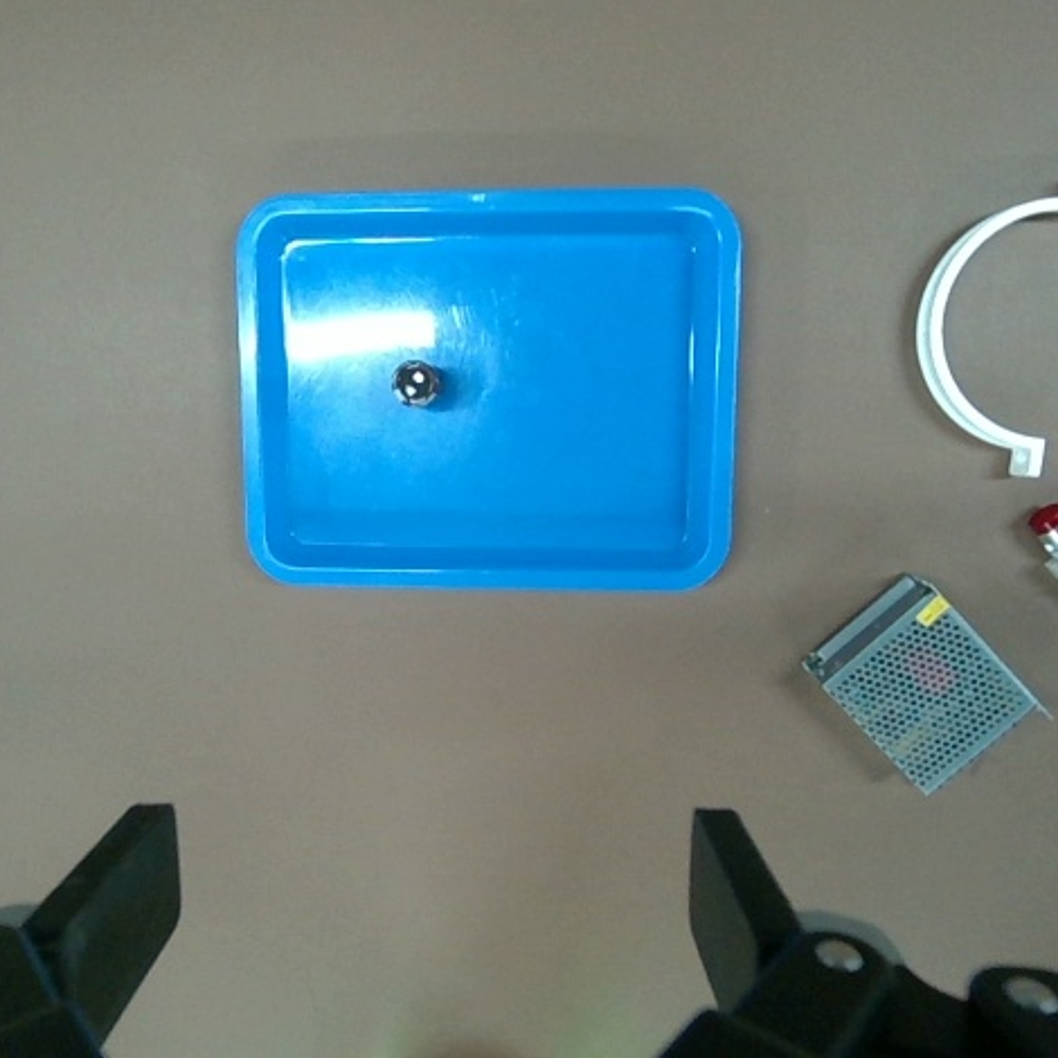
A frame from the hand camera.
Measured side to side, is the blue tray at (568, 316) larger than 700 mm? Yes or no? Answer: no
